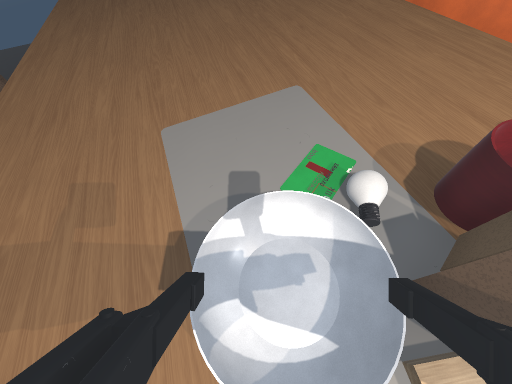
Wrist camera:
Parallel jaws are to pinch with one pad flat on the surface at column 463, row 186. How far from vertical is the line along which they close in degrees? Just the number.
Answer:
87
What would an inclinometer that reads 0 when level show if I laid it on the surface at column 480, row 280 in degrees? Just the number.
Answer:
90
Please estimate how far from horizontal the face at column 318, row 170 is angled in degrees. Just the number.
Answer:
0
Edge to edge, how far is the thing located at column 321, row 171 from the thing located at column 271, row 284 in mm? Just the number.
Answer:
27
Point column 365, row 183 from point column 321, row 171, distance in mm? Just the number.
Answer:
60
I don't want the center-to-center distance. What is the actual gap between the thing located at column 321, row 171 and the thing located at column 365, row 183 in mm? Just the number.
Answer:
11
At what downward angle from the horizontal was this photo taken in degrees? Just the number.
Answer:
57
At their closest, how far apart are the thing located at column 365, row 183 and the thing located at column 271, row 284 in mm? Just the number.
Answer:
21
